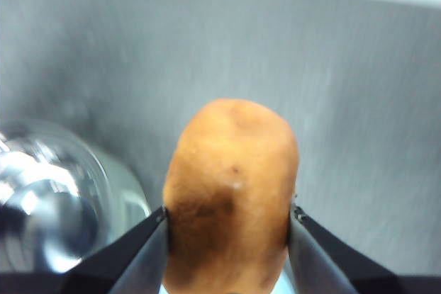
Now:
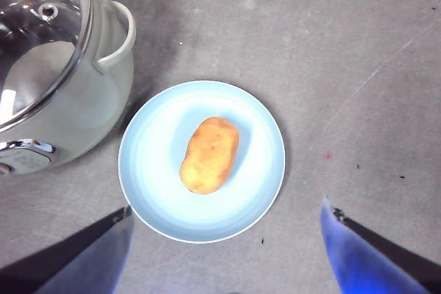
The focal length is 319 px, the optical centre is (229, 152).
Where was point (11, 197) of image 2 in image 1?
out of view
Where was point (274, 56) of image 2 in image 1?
hidden
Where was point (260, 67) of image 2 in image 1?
hidden
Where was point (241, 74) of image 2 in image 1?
hidden
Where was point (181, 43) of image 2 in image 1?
hidden
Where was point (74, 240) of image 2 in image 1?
on the gripper
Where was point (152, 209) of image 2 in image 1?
out of view
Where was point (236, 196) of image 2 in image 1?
out of view
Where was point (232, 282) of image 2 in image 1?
out of view
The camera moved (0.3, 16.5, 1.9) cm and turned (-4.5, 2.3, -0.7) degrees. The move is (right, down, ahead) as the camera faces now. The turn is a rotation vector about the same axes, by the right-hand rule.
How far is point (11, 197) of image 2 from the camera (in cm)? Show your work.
Match in image 1: out of view, so can't triangulate
Estimated depth ≈ 40.7 cm
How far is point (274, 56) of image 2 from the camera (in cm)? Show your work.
Match in image 1: hidden, so can't triangulate
Estimated depth ≈ 43.9 cm
